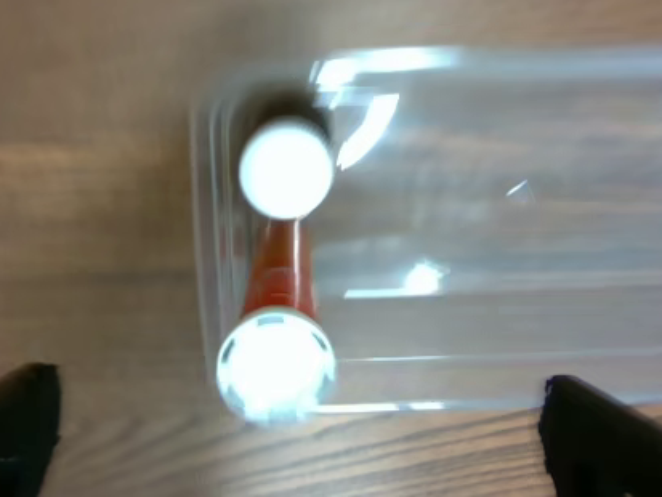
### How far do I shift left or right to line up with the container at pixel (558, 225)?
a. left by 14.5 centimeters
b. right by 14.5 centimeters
b

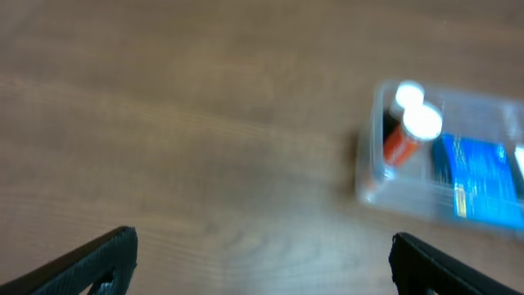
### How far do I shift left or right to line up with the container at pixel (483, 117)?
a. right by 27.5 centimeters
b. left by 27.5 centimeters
a

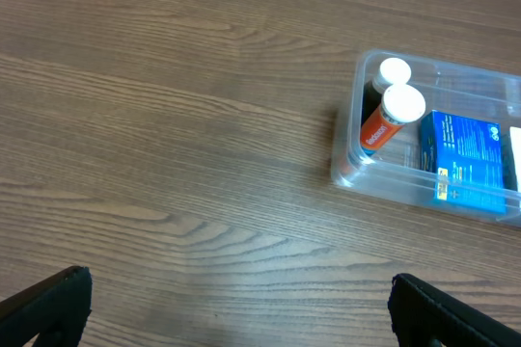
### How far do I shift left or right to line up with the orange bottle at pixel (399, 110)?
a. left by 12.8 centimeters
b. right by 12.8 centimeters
b

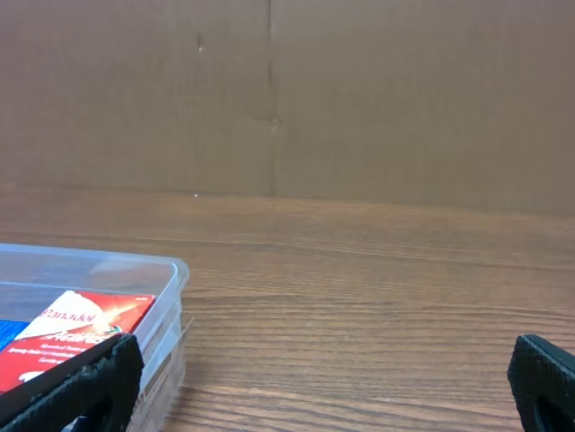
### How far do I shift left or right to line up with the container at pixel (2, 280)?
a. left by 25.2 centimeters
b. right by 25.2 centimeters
a

